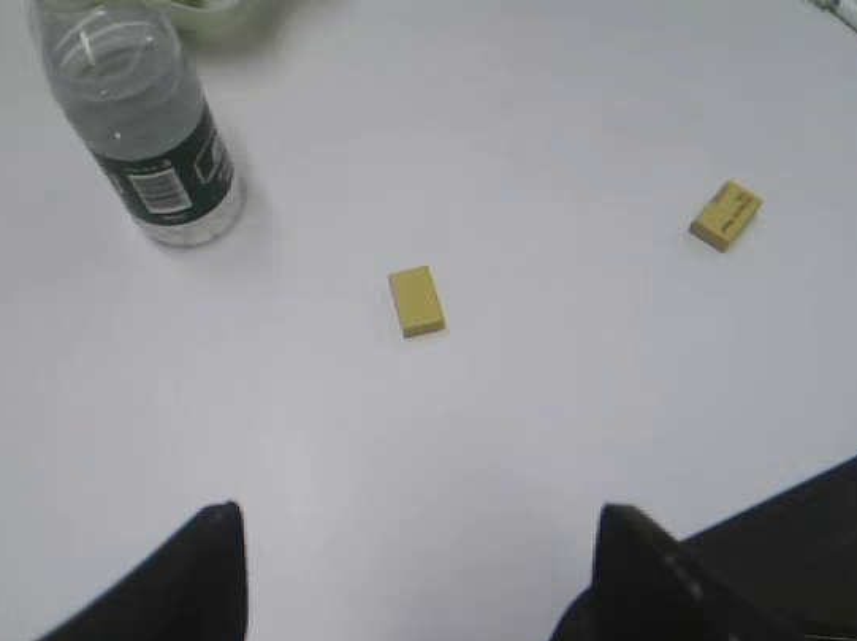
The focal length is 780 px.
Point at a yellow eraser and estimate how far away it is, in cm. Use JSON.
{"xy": [735, 204], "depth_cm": 39.7}
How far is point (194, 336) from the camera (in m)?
0.396
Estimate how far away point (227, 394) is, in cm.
38.2
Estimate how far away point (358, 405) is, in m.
0.376
